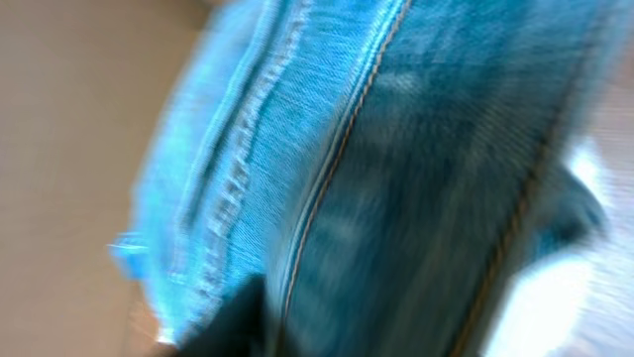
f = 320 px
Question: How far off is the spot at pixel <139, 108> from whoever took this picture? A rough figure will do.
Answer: 16 in.

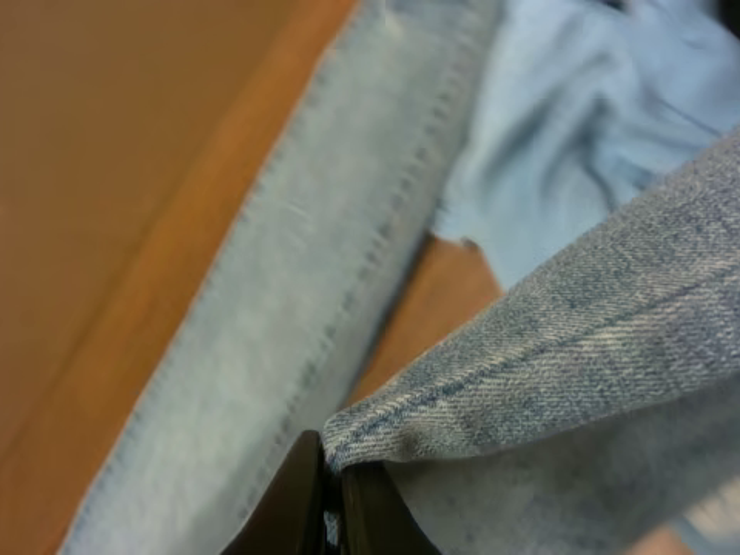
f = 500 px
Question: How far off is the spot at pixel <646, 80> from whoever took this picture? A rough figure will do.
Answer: 7 in.

